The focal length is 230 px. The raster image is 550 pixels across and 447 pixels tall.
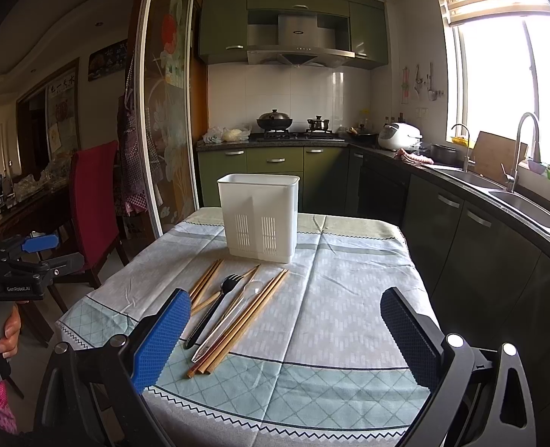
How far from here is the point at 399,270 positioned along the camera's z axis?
0.396m

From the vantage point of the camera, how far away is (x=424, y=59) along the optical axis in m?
1.224

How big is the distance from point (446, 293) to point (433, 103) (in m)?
1.417

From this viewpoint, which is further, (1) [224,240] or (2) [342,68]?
(2) [342,68]

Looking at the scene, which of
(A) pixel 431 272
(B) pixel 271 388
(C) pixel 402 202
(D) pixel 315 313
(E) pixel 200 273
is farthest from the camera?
(C) pixel 402 202

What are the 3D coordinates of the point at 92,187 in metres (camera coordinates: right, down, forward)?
(-0.886, -0.176, 0.865)

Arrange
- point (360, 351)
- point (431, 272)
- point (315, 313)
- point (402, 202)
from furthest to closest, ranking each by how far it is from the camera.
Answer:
1. point (402, 202)
2. point (431, 272)
3. point (315, 313)
4. point (360, 351)

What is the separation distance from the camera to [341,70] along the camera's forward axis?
1993 mm

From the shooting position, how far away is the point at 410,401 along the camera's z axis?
171mm

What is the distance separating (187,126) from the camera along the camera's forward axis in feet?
5.062

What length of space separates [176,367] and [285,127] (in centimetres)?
198.5

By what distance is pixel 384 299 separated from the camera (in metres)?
0.101

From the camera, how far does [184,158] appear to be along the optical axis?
152.5 centimetres

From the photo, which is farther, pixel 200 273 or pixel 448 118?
pixel 448 118

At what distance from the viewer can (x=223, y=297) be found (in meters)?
0.356

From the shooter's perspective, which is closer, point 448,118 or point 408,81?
point 448,118

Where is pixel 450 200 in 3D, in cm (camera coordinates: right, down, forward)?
(71.5, -9.8, 74.9)

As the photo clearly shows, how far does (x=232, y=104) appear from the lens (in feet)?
6.847

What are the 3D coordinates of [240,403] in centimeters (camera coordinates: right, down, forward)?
(-4.0, 19.6, 19.6)

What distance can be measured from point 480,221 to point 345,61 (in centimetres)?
184.2

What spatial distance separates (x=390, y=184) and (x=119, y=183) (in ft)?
5.635

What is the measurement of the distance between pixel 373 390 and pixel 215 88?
248.6 cm

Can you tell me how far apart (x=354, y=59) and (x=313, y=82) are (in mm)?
515
